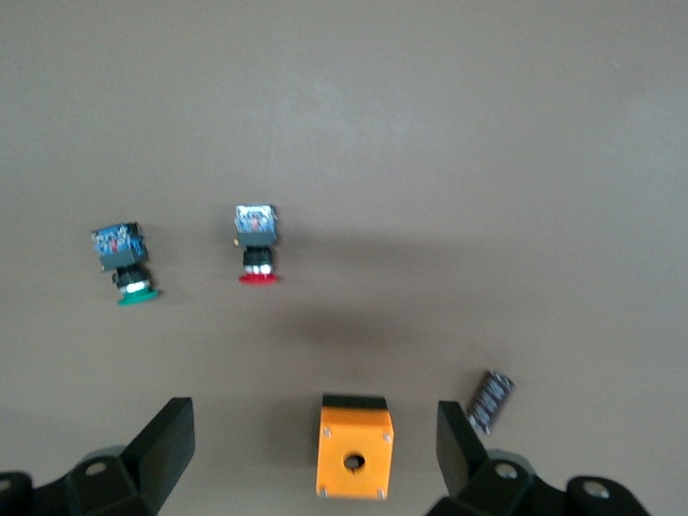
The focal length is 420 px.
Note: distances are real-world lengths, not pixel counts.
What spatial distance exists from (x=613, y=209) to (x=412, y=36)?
272 millimetres

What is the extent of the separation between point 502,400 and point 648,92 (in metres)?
0.34

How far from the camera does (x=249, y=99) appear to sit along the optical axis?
399 millimetres

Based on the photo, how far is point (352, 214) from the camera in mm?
424

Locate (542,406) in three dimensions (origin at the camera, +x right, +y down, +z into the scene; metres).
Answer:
(0.224, 0.169, 0.474)

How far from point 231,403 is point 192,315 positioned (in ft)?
0.36

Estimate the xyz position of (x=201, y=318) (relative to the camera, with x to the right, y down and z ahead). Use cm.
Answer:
(-15.4, 6.3, 44.0)

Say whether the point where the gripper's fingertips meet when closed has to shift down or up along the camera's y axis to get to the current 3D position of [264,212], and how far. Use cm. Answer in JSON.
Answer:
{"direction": "up", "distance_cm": 10.5}

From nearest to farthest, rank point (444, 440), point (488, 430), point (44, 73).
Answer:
point (444, 440) → point (44, 73) → point (488, 430)

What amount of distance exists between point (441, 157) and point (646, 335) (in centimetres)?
30.8

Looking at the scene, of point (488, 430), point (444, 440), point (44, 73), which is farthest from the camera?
point (488, 430)

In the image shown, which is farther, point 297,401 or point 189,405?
point 297,401

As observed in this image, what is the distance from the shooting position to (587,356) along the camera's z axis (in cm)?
46.3

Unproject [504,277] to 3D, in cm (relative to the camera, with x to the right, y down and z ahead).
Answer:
(16.8, 1.9, 44.2)

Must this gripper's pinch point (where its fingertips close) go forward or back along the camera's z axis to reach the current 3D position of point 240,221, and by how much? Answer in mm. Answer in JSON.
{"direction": "forward", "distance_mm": 231}

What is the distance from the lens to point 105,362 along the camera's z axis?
1.462 ft

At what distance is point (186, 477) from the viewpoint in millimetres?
477

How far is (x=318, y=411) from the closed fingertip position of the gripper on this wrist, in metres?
0.32

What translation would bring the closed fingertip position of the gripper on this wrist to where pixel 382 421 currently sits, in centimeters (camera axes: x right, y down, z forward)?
(4.7, 10.4, 25.6)

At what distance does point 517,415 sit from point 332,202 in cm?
32.1

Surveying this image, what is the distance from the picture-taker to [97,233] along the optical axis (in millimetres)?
392

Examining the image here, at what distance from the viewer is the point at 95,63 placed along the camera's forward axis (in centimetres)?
38.8

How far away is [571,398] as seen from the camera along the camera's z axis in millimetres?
473

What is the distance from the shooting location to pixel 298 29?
0.39 meters

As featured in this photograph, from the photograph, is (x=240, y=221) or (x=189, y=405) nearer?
(x=189, y=405)

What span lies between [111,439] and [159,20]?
441 millimetres
